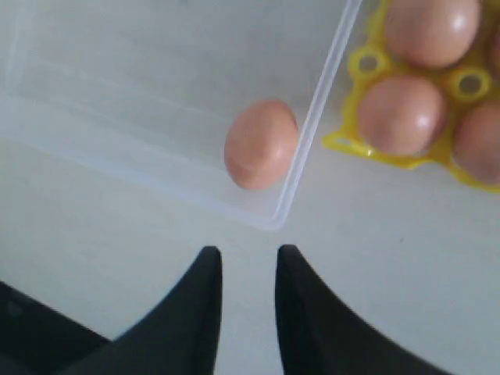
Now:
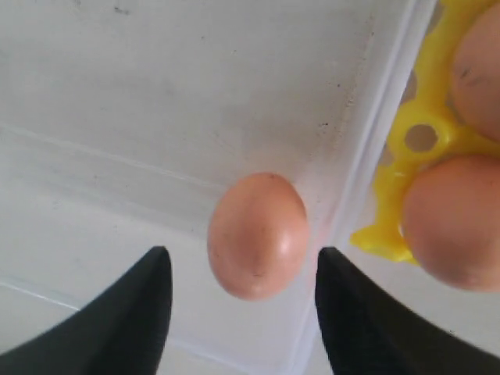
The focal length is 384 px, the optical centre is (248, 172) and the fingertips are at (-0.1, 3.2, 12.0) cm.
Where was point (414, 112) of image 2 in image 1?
[366, 50]
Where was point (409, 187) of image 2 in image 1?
[363, 97]
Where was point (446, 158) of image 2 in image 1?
[384, 78]
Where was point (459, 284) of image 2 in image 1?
[385, 146]
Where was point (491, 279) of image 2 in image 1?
[399, 130]
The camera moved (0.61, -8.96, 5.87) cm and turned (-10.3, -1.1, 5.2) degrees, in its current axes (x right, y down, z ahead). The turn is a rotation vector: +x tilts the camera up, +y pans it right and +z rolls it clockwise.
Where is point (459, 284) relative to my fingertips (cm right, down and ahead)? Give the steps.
Match in image 1: (385, 146)
Lens distortion: small
Without the rotation = (385, 146) rotated by (10.3, 1.1, -5.2) degrees = (392, 61)
Parallax in y = 61 − 284 = -223 px
Pixels from centre = 61 − 172 = -111 px
Depth = (focal length × move down − pixels from centre × move ahead) / parallax = (384 × (-8.96) − (-111) × 5.87) / (-223) = (-3440.64 − (-651.57)) / (-223) = -2789.07 / (-223) = 12.5 cm
Right of the camera = (x − centre x) × depth / focal length = (459 − 248) × 12.5 / 384 = 6.9 cm
Down from the camera = (y − centre y) × depth / focal length = (284 − 172) × 12.5 / 384 = 3.6 cm
From the fingertips = (right, down, depth) − fingertips = (6.9, 3.6, 12.5) − (-0.1, 3.2, 12.0) = (7.0, 0.4, 0.5) cm
Would closing now pinch that exact spot? no
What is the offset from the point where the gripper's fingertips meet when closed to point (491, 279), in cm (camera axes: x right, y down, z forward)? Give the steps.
Match in image 1: (399, 130)
Lens distortion: small
Without the rotation = (399, 130) rotated by (10.3, 1.1, -5.2) degrees = (406, 43)
Parallax in y = 43 − 279 = -236 px
Pixels from centre = 43 − 172 = -129 px
Depth = (focal length × move down − pixels from centre × move ahead) / parallax = (384 × (-8.96) − (-129) × 5.87) / (-236) = (-3440.64 − (-757.23)) / (-236) = -2683.41 / (-236) = 11.4 cm
Right of the camera = (x − centre x) × depth / focal length = (491 − 248) × 11.4 / 384 = 7.2 cm
Down from the camera = (y − centre y) × depth / focal length = (279 − 172) × 11.4 / 384 = 3.2 cm
From the fingertips = (right, down, depth) − fingertips = (7.2, 3.2, 11.4) − (-0.1, 3.2, 12.0) = (7.3, 0.0, -0.6) cm
Would closing now pinch that exact spot? no
